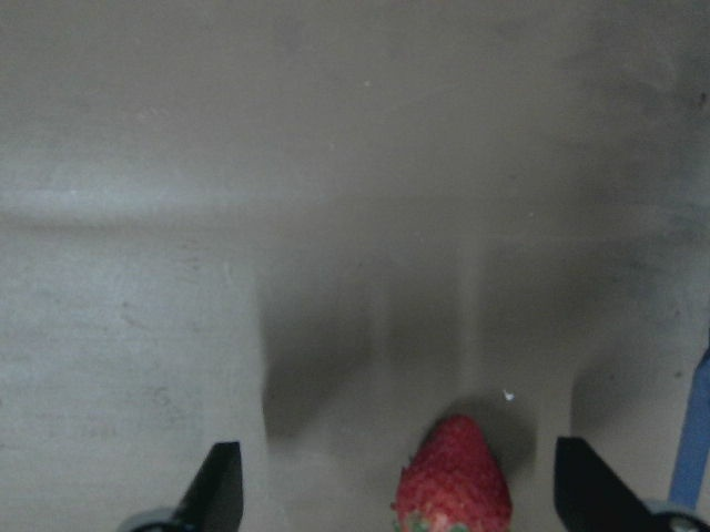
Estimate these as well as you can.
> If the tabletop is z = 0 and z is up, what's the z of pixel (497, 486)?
Roughly 0.02 m
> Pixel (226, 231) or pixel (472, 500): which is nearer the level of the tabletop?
Pixel (226, 231)
